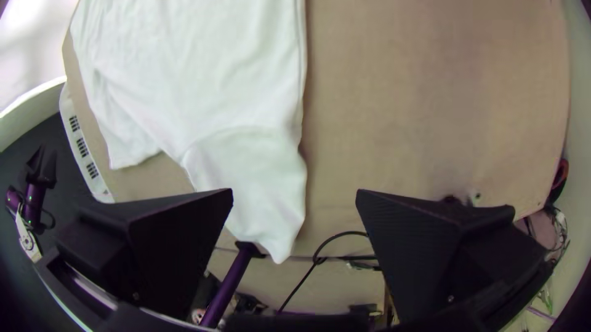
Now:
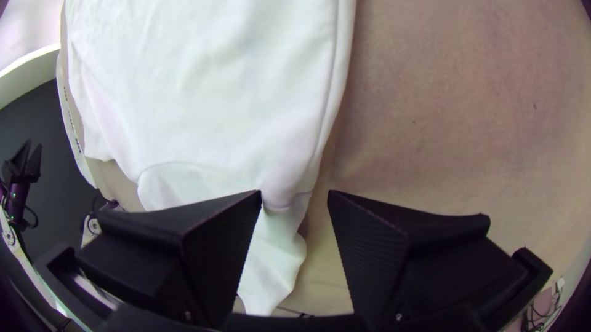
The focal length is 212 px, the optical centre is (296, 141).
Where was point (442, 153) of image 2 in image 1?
[362, 88]
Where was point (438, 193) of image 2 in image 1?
[370, 112]
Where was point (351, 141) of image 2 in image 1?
[314, 92]
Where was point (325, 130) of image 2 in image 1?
[300, 88]
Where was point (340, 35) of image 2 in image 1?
[299, 43]
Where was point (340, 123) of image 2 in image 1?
[307, 84]
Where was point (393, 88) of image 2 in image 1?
[328, 62]
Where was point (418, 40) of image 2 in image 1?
[335, 37]
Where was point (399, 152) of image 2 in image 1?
[339, 92]
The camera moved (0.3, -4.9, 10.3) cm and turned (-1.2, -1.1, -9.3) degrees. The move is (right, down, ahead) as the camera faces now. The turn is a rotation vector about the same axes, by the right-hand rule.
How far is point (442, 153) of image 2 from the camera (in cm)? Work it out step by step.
In image 1: (362, 88)
Lens distortion: too large to triangulate
Depth by eye ≈ 8.6 cm
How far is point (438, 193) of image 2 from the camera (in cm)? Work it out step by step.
In image 1: (370, 112)
Lens distortion: too large to triangulate
Depth by eye ≈ 9.5 cm
